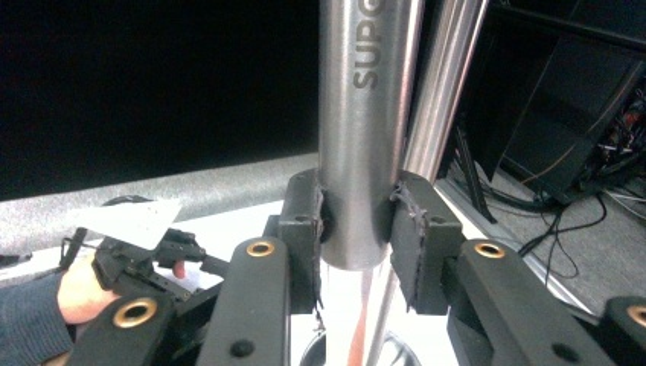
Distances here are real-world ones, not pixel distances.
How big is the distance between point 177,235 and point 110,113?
0.957 meters

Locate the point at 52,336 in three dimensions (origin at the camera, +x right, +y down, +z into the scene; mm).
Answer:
(-269, 153, 329)

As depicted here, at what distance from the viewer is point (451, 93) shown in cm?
13.9

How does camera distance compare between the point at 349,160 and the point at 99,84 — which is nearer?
the point at 349,160

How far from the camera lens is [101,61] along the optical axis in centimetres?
99.4

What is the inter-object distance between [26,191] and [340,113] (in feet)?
4.889

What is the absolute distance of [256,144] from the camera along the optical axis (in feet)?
4.584

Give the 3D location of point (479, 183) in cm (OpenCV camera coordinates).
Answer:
(67.7, 0.5, 142.6)

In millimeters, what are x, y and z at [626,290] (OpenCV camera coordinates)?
(1095, 388, 1185)

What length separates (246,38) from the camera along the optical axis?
111.7 cm

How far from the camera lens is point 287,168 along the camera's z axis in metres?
1.532

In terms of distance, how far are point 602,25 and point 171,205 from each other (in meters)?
1.511

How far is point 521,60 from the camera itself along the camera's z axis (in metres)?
1.175

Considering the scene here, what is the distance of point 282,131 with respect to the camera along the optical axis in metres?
1.410

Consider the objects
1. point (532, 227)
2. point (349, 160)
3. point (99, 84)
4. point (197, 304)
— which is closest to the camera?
point (197, 304)

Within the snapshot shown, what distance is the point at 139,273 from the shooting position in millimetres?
320

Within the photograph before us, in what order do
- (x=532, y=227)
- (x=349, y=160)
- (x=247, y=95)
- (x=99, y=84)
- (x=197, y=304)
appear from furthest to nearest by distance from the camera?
(x=532, y=227) > (x=247, y=95) > (x=99, y=84) > (x=349, y=160) > (x=197, y=304)

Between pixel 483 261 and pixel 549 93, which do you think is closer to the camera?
pixel 483 261

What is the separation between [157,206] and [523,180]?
1644mm

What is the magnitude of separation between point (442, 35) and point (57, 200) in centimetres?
177.2

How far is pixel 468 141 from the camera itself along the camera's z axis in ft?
5.001

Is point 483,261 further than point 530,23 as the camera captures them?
No

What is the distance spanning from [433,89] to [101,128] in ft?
4.172
